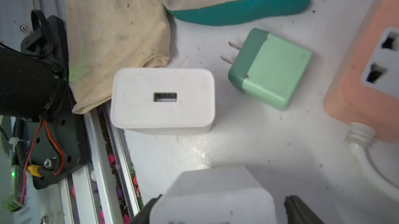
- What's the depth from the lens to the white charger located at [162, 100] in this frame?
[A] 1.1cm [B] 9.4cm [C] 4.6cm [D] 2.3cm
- B
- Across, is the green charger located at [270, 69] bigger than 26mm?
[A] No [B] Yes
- B
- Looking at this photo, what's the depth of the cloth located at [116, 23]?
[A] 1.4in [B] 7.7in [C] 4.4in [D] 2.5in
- B
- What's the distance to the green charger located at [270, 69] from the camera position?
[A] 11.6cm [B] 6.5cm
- A
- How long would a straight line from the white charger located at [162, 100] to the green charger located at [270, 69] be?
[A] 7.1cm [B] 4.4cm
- A
